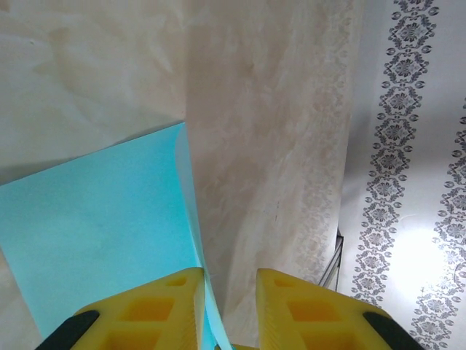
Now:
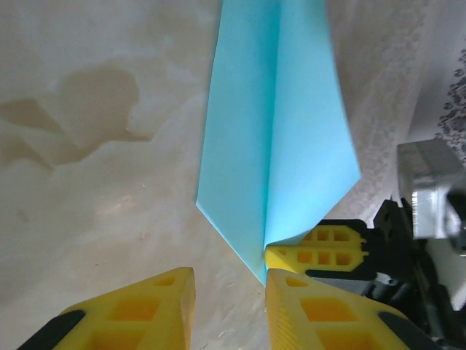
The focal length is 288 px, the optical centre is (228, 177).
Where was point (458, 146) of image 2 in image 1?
[390, 182]
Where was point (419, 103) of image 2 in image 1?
[352, 144]
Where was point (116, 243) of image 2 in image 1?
out of view
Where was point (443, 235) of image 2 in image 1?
out of view
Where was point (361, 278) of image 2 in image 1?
out of view
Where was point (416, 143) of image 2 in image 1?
moved
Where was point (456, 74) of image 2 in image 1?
[378, 117]
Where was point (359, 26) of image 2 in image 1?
[259, 118]
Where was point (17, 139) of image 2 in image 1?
out of view
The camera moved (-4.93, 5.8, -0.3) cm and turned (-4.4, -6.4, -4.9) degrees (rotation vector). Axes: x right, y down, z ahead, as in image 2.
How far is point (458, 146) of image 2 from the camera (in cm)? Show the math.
In image 1: (390, 182)
Lens distortion: small
Without the rotation = (390, 182) rotated by (4.4, 6.4, 4.9) degrees = (435, 176)
Disparity in y = 176 - 146 = 30 px
Pixels from centre = 176 - 177 = -1 px
Depth = (focal length × move down - pixels from centre × move ahead) / disparity = (288 × 5.8 - (-1) × (-0.3)) / 30 = (1670.4 - 0.3) / 30 = 1670.1 / 30 = 55.7 cm
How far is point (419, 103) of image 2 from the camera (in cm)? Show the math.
In image 1: (352, 144)
Lens distortion: small
Without the rotation = (352, 144) rotated by (4.4, 6.4, 4.9) degrees = (397, 132)
Disparity in y = 132 - 103 = 29 px
Pixels from centre = 132 - 177 = -45 px
Depth = (focal length × move down - pixels from centre × move ahead) / disparity = (288 × 5.8 - (-45) × (-0.3)) / 29 = (1670.4 - 13.5) / 29 = 1656.9 / 29 = 57.1 cm
